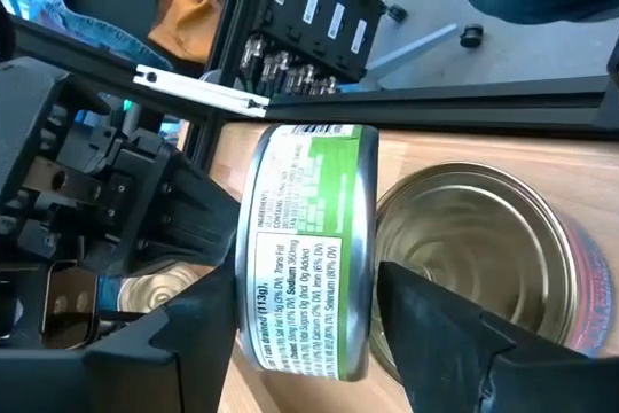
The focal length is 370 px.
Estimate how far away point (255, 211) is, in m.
0.09
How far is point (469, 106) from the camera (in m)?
0.18
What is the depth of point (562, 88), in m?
0.14
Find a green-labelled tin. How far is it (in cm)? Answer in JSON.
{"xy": [307, 207], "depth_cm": 8.3}
